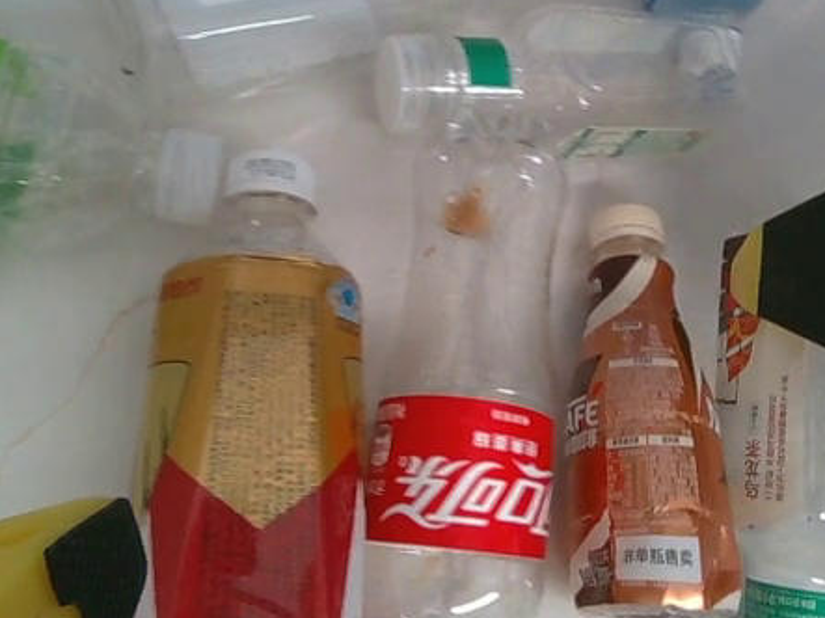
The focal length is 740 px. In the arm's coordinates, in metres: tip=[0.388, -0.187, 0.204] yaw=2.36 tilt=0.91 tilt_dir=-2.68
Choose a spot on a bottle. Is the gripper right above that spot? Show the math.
Bottle: pixel (459, 481)
Going straight down, the gripper lands at: (333, 554)
Error right in the image ~ 0.036 m
Error up in the image ~ 0.020 m
Image right, in the arm's axes = (cos(yaw), sin(yaw)) = (cos(2.36), sin(2.36)) = (-0.710, 0.704)
Image up, in the arm's axes = (-sin(yaw), cos(yaw)) = (-0.704, -0.710)
Move = error right * image right + error up * image up = 0.036 * (-0.710, 0.704) + 0.020 * (-0.704, -0.710) = (-0.040, 0.011) m
Target = tip + move = (0.388, -0.187) + (-0.040, 0.011) = (0.348, -0.176) m
Distance to move = sqrt((-0.040)**2 + 0.011**2) = 0.041 m
Lined up (within 0.02 m)? 0.041 >= 0.02, so no
